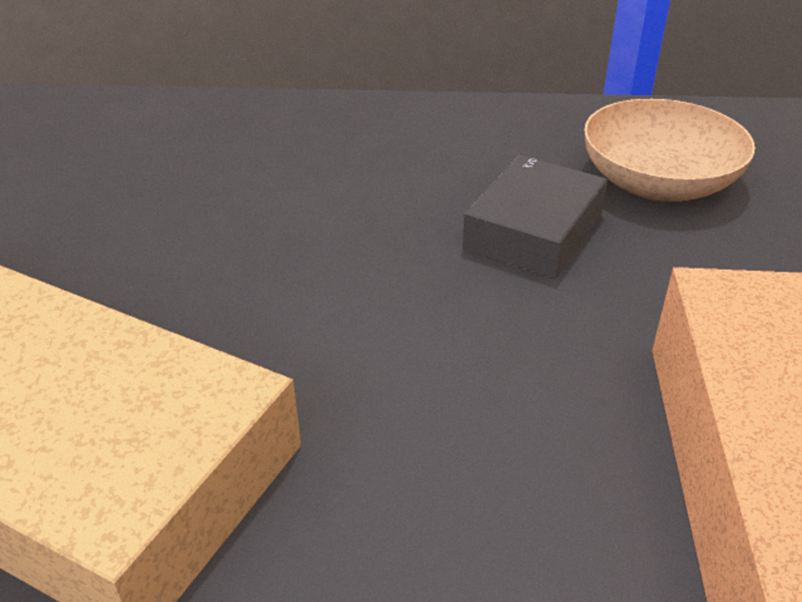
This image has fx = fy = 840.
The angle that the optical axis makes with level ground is 40 deg.
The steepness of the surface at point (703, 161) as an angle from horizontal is 2 deg.
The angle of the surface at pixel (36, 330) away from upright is 90 deg.
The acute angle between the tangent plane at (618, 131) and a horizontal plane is 50 deg.
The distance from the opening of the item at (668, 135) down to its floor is 1.9cm.
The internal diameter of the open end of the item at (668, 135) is 8.2cm.
